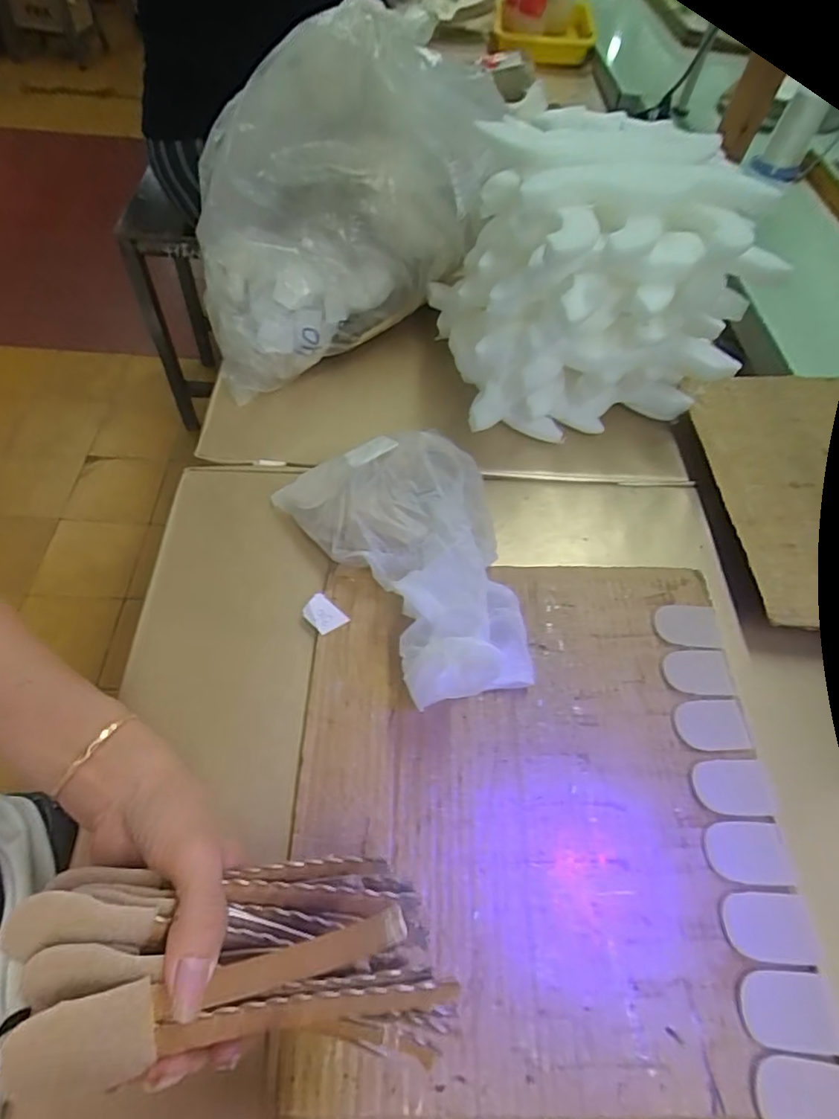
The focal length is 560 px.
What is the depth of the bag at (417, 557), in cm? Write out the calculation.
Edge pixels: (355, 447), (525, 688)
Physical span ~ 20.9 cm
Apparent span = sqrt((525 - 355)**2 + (688 - 447)**2) = 295 px
Distance from the camera = focal length * physical span / apparent span = 560 * 20.9 / 295 = 39.7 cm
